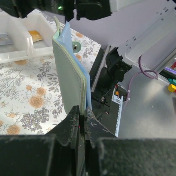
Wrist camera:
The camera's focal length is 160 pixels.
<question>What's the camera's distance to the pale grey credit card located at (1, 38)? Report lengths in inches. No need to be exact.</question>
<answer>21 inches</answer>
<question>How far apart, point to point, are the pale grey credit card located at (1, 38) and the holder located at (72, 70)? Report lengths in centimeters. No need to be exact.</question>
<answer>53 centimeters</answer>
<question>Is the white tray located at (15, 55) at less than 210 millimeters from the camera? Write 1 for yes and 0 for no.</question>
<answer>0</answer>
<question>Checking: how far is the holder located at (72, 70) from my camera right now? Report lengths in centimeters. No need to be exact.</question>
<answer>13 centimeters</answer>
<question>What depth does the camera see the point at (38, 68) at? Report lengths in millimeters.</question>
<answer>539 millimeters</answer>
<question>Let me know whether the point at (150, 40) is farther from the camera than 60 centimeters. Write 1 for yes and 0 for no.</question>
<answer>0</answer>
